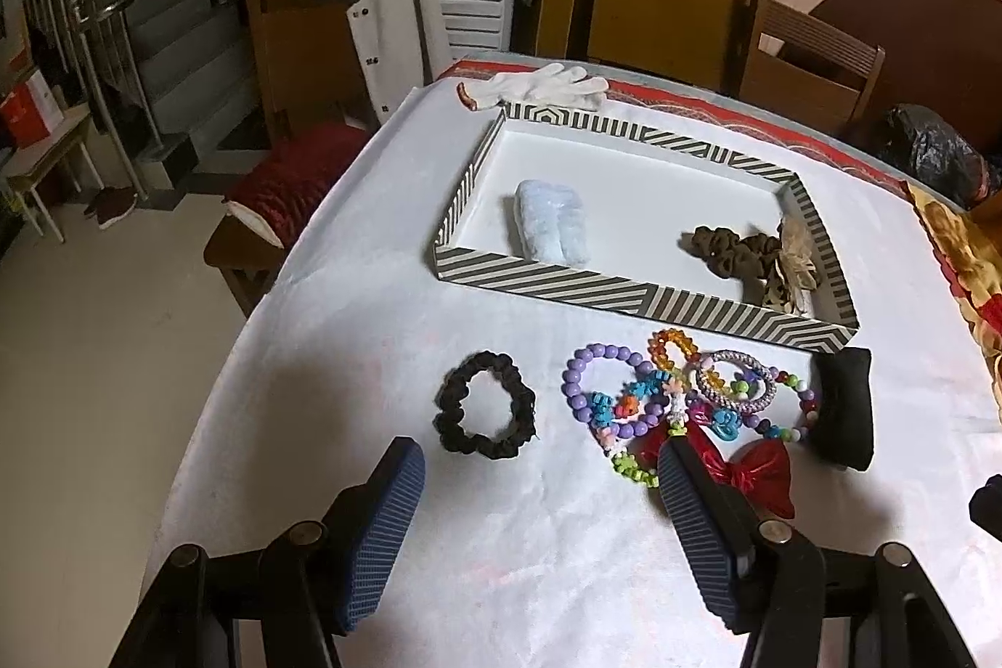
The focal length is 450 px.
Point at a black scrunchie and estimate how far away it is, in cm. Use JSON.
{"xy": [455, 390], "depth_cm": 26.7}
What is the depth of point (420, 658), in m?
0.183
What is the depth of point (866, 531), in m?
0.242
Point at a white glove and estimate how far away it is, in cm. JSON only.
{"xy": [568, 88], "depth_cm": 51.6}
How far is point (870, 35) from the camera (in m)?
0.751
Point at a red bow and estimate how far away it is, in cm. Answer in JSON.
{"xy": [758, 471], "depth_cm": 25.2}
